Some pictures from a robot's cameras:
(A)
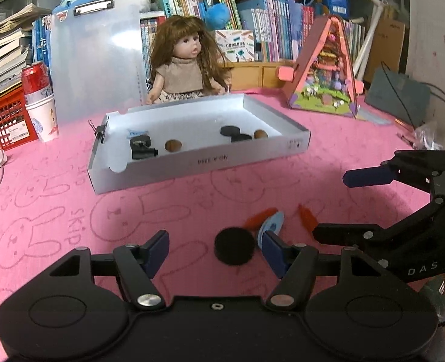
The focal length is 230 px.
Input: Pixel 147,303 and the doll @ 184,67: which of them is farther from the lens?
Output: Looks like the doll @ 184,67.
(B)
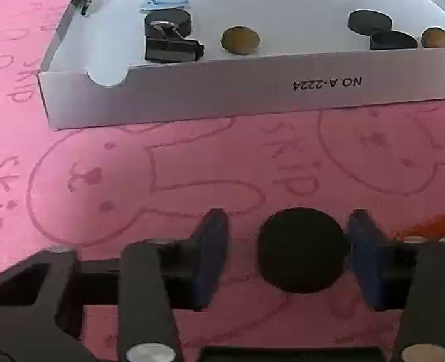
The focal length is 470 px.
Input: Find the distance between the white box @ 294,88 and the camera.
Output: 237 mm or so.
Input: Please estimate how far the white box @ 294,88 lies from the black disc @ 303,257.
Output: Around 104 mm, point to point.
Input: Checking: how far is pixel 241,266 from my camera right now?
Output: I'd estimate 178 mm.
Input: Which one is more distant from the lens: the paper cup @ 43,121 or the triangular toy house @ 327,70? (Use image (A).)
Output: The triangular toy house is more distant.
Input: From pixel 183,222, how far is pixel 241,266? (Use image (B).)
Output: About 33 mm apart.
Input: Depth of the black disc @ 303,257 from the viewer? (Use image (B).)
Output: 166 mm.
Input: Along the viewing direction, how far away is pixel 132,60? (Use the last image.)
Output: The camera is 290 mm from pixel 132,60.
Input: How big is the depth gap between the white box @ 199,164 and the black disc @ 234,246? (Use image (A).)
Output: Around 94 mm deeper.
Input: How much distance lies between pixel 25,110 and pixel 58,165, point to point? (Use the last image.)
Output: Roughly 60 mm.
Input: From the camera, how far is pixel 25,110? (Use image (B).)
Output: It's about 259 mm away.
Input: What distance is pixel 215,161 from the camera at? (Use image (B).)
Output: The depth is 223 mm.
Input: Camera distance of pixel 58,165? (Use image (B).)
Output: About 224 mm from the camera.
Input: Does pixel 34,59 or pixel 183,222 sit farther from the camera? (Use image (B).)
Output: pixel 34,59
